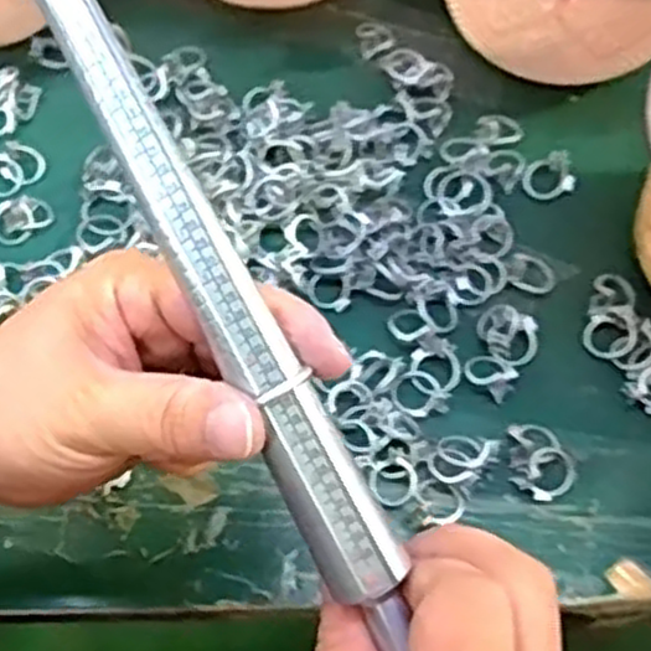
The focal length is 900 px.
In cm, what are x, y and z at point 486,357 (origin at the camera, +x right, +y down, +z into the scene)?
(6.4, 1.5, 38.9)

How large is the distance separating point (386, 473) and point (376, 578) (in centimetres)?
12.0

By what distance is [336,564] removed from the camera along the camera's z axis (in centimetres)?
24.0

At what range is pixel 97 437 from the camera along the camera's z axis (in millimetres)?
239

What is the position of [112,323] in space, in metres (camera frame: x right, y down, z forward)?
(-0.061, 0.000, 0.253)

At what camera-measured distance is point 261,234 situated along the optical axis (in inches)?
16.21

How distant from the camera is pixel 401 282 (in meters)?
0.40

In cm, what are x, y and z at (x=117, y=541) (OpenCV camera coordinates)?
(-8.1, 8.5, 33.8)

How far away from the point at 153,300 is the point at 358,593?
0.10 m

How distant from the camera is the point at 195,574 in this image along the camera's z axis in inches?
13.19

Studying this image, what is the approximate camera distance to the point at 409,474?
0.36 m

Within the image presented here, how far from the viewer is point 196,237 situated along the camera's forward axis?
0.757 ft

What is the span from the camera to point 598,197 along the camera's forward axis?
1.420 ft

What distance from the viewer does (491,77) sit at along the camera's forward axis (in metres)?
0.47

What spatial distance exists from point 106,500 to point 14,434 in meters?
0.11

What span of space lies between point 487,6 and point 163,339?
0.25 metres

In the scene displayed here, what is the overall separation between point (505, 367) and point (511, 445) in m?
0.04
